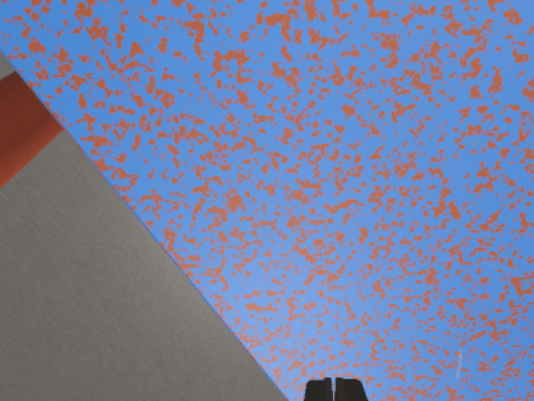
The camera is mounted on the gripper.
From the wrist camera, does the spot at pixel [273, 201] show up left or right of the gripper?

For the spot at pixel [273, 201], it's left.

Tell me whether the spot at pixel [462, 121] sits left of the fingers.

no

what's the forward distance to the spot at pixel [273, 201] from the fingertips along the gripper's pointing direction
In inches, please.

Roughly 0.9 in ahead of the tips.

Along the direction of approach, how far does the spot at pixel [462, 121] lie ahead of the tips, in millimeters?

About 19 mm, forward only.

